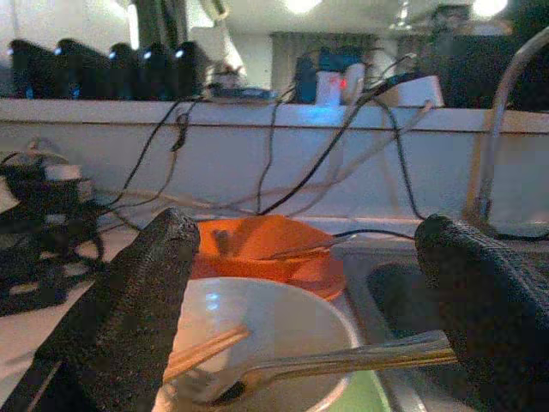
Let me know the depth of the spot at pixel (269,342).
26.0 centimetres.

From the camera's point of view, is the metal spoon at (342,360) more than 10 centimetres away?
Yes.

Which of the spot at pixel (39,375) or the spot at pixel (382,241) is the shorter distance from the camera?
The spot at pixel (39,375).

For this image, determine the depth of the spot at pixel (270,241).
49.8 centimetres.

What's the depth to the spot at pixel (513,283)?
6.4 centimetres.

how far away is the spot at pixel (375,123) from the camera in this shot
56.0 centimetres.

